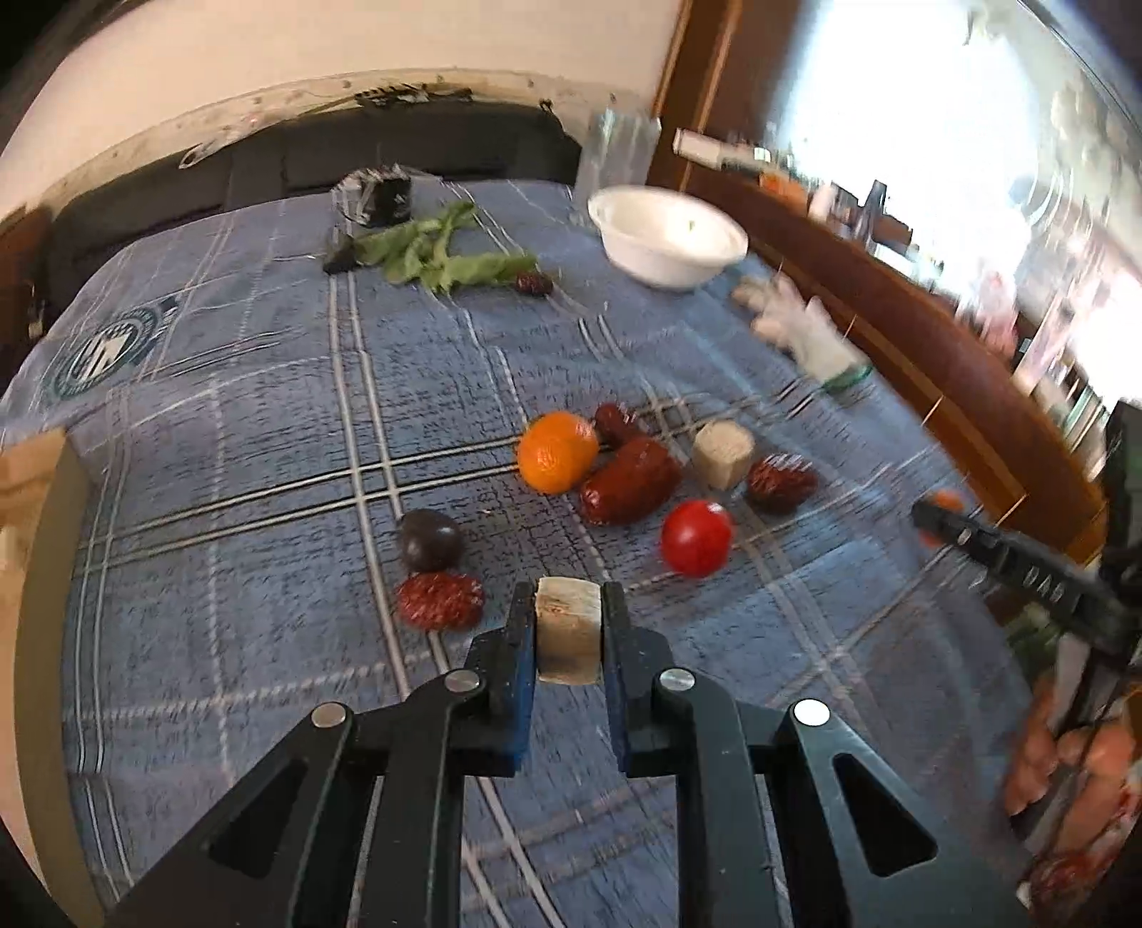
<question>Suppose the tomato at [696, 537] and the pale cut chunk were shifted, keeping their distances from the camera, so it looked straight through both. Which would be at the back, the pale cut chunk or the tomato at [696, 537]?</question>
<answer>the tomato</answer>
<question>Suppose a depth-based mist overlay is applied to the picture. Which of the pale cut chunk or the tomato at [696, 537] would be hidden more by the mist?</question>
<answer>the tomato</answer>
